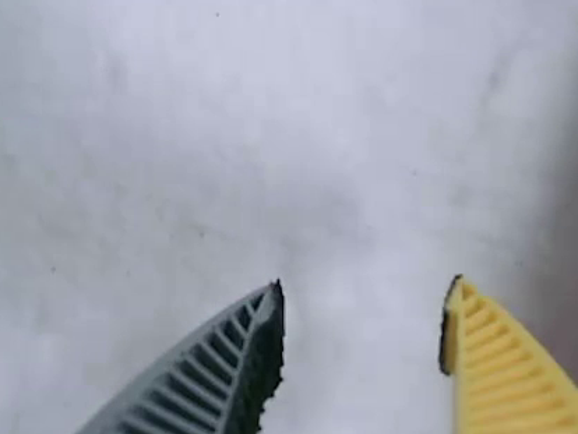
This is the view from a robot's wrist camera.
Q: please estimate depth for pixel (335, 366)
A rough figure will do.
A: 15 cm
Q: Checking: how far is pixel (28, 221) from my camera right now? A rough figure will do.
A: 16 cm
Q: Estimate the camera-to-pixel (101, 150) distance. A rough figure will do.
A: 16 cm
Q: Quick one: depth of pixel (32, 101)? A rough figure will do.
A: 16 cm
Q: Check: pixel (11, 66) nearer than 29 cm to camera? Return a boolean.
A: true
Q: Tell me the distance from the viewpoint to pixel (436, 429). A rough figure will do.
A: 15 cm
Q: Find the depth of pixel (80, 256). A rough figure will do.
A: 16 cm
